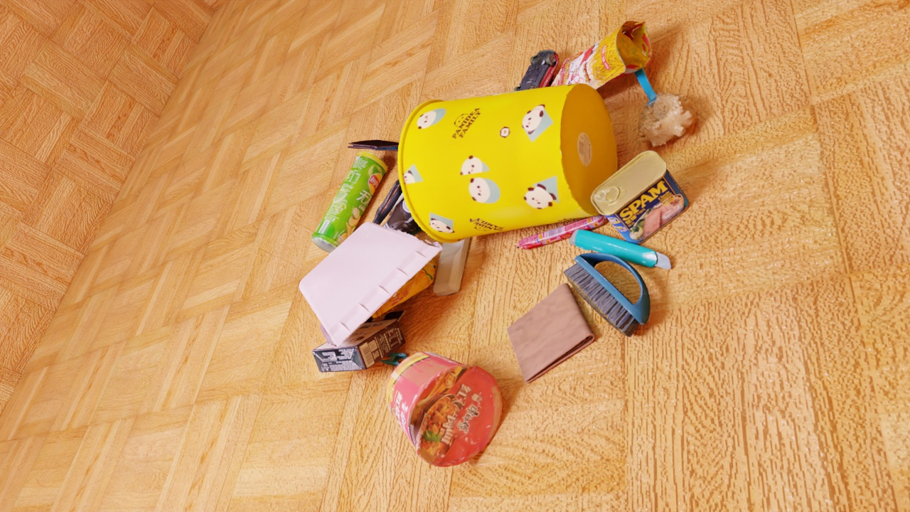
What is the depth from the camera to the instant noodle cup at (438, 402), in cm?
87.4
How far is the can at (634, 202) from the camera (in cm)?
85.5
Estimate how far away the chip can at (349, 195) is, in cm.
135.4
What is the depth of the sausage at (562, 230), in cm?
96.3
